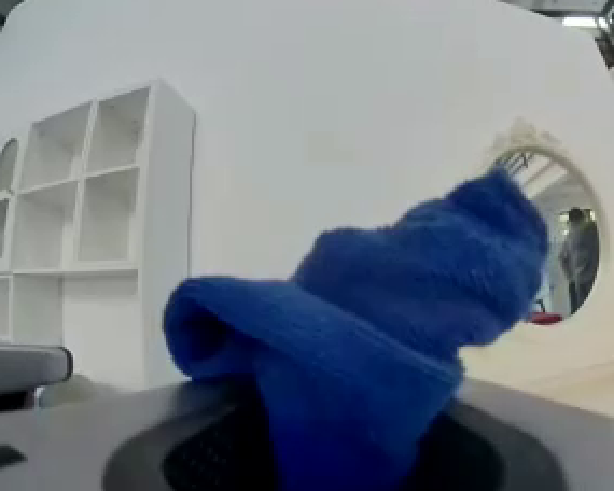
Q: Farther one, the spot at [233, 255] or the spot at [406, 377]?
A: Farther: the spot at [233, 255]
Q: Work out how far the spot at [171, 41] is from the camera's viewpoint. Round it.
A: Estimated at 1.32 metres.
Q: Depth-wise, the spot at [500, 369] or the spot at [401, 141]: which comes first?
A: That's the spot at [500, 369].
Q: What's the distance from my viewpoint to the spot at [115, 347]? Round it.
A: That's 1.20 metres.
Q: Tell me how far into the scene the spot at [289, 132] sits, measured from the camera. Round it.
A: Close to 1.12 metres.
Q: What distance separates the spot at [289, 132] from the spot at [500, 369]? Round it.
A: Roughly 1.04 metres in a straight line.
